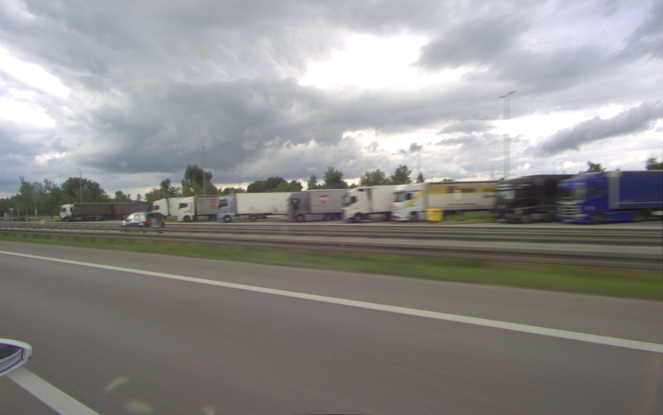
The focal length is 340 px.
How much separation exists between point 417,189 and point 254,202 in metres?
24.7

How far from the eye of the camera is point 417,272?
27.0ft

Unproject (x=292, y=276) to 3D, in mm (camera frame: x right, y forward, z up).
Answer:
(-957, 8332, -1484)

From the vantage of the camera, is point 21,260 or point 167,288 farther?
point 21,260

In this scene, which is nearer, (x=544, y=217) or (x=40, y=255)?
(x=40, y=255)

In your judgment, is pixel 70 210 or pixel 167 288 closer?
pixel 167 288

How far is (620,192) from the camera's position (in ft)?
86.5

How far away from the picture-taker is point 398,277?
8158mm

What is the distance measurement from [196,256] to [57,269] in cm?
397

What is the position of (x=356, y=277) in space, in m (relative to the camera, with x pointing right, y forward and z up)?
(0.59, 8.20, -1.48)

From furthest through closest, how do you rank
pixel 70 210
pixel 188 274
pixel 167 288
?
1. pixel 70 210
2. pixel 188 274
3. pixel 167 288

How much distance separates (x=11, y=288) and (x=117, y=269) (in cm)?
244

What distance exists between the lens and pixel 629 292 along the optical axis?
20.3 ft

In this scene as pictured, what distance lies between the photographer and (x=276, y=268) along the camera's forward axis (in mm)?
9557

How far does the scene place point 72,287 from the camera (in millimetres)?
7081

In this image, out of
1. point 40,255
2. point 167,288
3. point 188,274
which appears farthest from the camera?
point 40,255

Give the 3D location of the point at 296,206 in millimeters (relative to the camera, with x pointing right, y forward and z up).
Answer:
(-4602, 43371, 832)

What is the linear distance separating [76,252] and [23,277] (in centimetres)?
616

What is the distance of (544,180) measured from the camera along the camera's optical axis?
29126 millimetres

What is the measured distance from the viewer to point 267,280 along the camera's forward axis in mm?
7947

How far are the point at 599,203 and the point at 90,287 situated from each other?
1262 inches

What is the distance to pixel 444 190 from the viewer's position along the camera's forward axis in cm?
3522

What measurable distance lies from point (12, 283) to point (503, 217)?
31.6m
